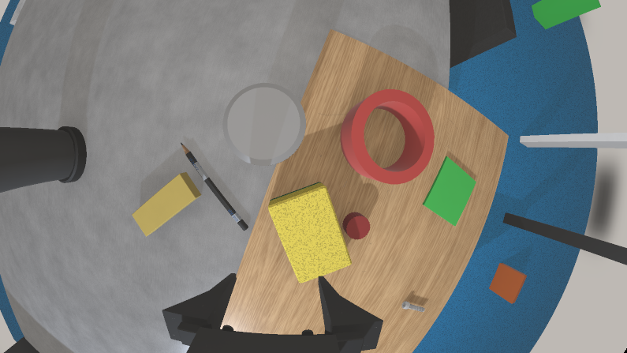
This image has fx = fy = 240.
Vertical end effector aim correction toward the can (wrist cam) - up
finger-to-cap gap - 0.145 m
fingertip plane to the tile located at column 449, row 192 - 0.137 m
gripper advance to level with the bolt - 0.131 m
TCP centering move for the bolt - right: 0.196 m, down: 0.151 m
